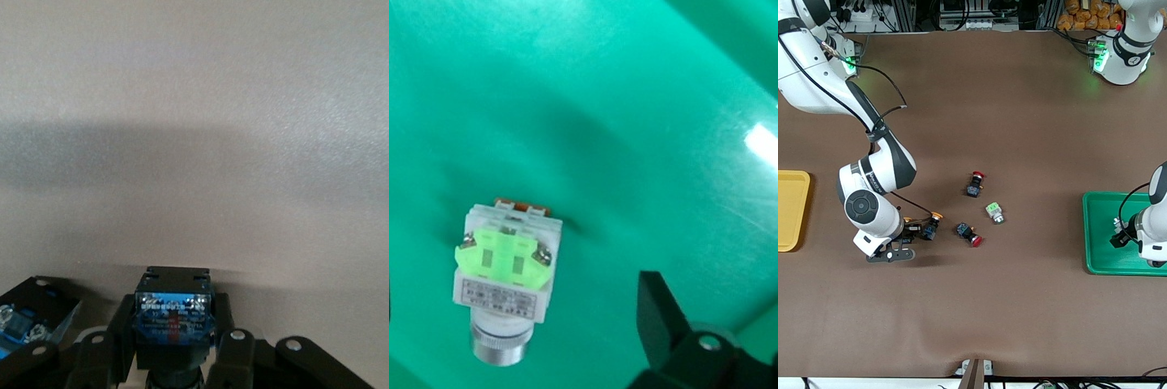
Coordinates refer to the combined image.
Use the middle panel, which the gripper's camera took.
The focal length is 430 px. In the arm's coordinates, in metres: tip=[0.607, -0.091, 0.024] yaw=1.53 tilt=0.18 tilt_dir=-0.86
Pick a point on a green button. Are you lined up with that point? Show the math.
Green button: pixel (502, 275)
Going straight down, the gripper lands at: (514, 295)
Offset right in the image: about -0.003 m
Offset up in the image: about 0.009 m
Image right, in the arm's axes = (cos(yaw), sin(yaw)) = (cos(1.53), sin(1.53)) = (0.041, 0.999)
Image up, in the arm's axes = (-sin(yaw), cos(yaw)) = (-0.999, 0.041)
Move = offset right * image right + offset up * image up = -0.003 * (0.041, 0.999) + 0.009 * (-0.999, 0.041) = (-0.009, -0.003) m
Target = tip + move = (0.607, -0.091) + (-0.009, -0.003) = (0.598, -0.094) m
Length of the move = sqrt((-0.009)^2 + (-0.003)^2) = 0.009 m
Lined up (within 0.02 m)? 0.009 < 0.02, so yes
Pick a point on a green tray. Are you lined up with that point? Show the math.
Green tray: pixel (701, 43)
Going straight down, the gripper lands at: (514, 295)
Offset right in the image: about 0.069 m
Offset up in the image: about 0.094 m
Image right, in the arm's axes = (cos(yaw), sin(yaw)) = (cos(1.53), sin(1.53)) = (0.041, 0.999)
Image up, in the arm's axes = (-sin(yaw), cos(yaw)) = (-0.999, 0.041)
Move = offset right * image right + offset up * image up = 0.069 * (0.041, 0.999) + 0.094 * (-0.999, 0.041) = (-0.091, 0.073) m
Target = tip + move = (0.607, -0.091) + (-0.091, 0.073) = (0.516, -0.018) m
Length of the move = sqrt((-0.091)^2 + 0.073^2) = 0.117 m
Lined up (within 0.02 m)? 0.117 >= 0.02, so no
